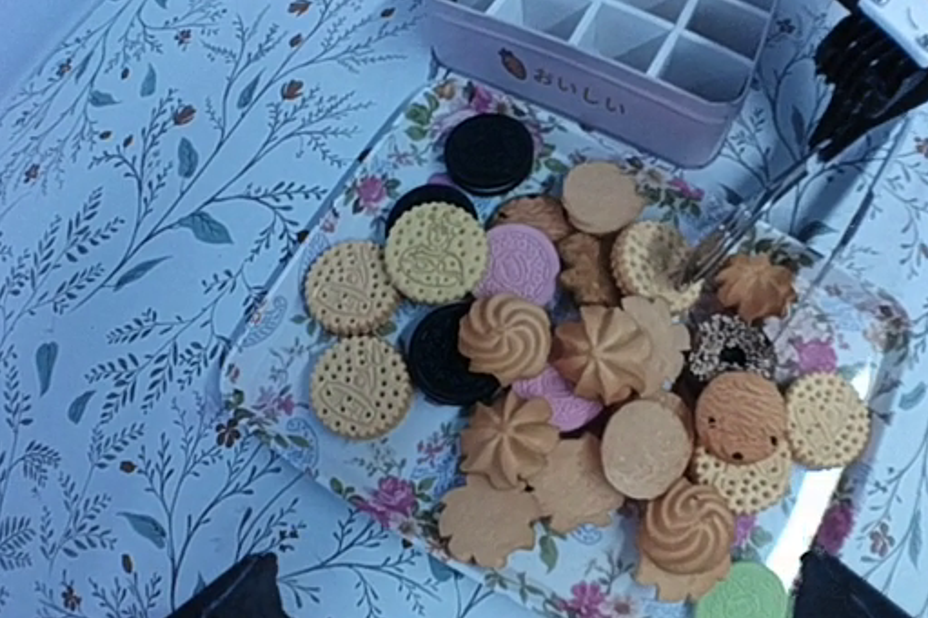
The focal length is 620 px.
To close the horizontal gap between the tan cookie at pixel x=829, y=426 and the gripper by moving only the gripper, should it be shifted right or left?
Right
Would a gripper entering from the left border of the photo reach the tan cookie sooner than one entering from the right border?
No
